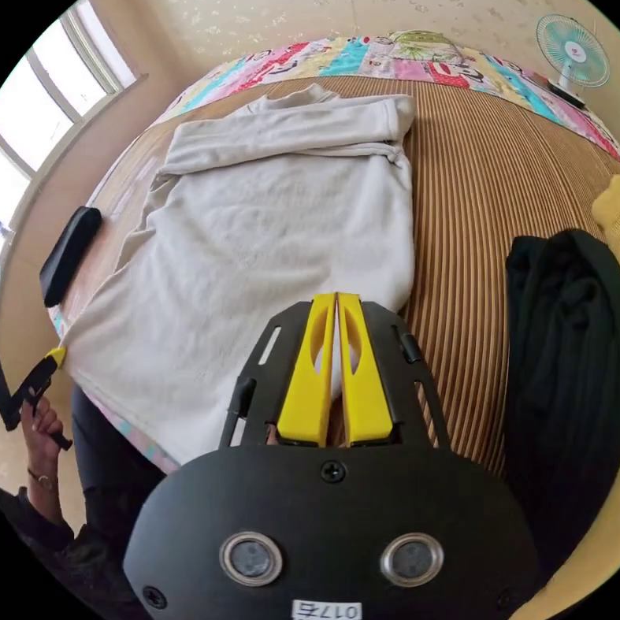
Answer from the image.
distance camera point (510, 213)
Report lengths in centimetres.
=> About 22.7 centimetres from the camera.
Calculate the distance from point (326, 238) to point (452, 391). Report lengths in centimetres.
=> approx 22.2 centimetres
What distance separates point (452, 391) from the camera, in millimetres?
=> About 193 millimetres from the camera.
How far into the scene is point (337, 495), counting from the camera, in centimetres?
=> 4.0 centimetres.
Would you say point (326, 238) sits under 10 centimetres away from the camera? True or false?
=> false
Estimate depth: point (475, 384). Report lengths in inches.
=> 7.4 inches, roughly.
